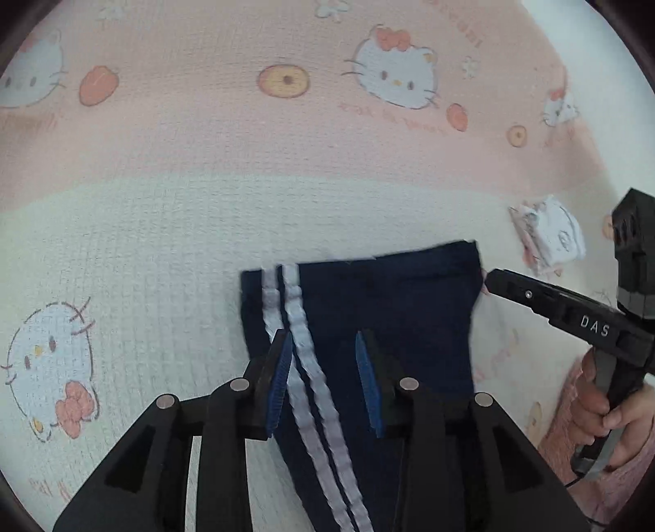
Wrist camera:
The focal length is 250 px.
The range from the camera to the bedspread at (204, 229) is 158 mm.
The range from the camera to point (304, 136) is 222 mm.
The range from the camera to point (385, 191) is 224 mm.
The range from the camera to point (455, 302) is 201 mm.
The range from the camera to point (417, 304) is 189 mm.
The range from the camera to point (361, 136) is 249 mm.
